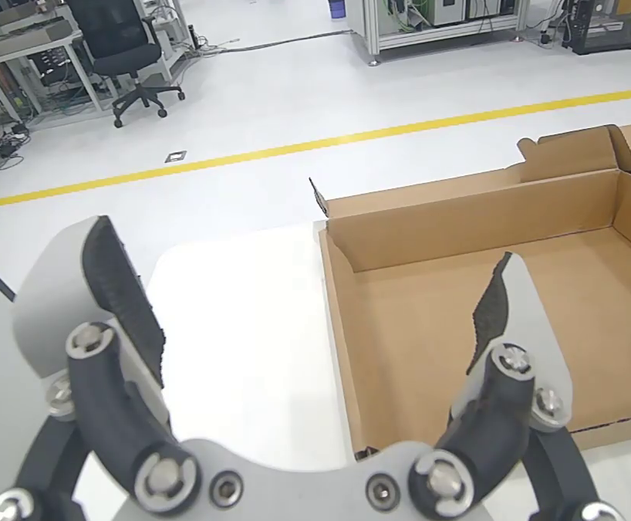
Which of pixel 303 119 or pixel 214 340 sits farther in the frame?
pixel 303 119

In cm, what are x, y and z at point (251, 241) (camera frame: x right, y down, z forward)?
(-8.4, -2.4, 48.5)

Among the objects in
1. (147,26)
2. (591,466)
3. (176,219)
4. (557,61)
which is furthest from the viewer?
(147,26)

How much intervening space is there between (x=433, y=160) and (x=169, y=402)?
178.2 centimetres

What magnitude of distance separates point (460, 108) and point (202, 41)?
3304 millimetres

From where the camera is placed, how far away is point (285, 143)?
2.204m

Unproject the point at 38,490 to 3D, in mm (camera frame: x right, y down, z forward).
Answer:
(-51, 43, 66)

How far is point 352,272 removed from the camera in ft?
1.298

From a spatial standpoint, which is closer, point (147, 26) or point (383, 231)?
point (383, 231)

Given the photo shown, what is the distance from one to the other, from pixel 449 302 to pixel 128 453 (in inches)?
13.48

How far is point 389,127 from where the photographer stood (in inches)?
84.39

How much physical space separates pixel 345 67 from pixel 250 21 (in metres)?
2.333

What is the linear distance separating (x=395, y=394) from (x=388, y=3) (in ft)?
10.763

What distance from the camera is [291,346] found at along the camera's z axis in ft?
1.214

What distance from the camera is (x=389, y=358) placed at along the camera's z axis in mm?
331

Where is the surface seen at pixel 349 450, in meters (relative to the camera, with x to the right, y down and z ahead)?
(0.027, 0.147, 0.294)

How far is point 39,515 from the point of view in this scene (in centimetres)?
6.2

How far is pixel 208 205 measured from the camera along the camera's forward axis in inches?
73.07

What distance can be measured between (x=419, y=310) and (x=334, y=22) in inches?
174.28

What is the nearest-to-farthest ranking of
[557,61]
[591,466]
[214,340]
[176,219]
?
[591,466]
[214,340]
[176,219]
[557,61]

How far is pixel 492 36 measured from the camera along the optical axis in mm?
2929

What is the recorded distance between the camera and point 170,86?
10.007ft

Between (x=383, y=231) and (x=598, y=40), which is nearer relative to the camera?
(x=383, y=231)
